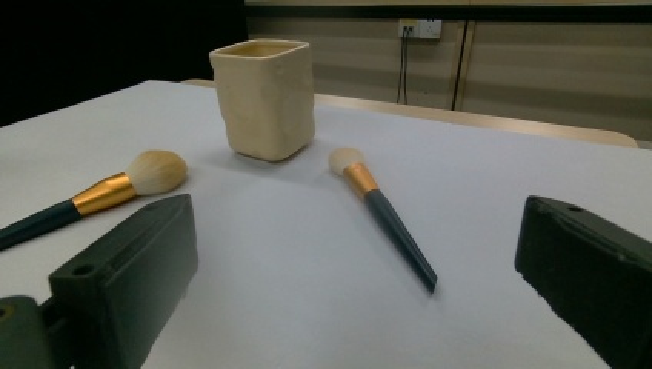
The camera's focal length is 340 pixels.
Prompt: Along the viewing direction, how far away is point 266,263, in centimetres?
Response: It's roughly 23 centimetres from the lens.

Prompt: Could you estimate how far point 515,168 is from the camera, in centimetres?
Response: Somewhere near 32 centimetres.

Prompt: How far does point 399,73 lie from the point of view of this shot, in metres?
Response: 1.51 metres from the camera.

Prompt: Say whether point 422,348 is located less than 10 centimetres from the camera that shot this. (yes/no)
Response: no

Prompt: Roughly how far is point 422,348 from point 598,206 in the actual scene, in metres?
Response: 0.21 metres

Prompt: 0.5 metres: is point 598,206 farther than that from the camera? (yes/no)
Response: no

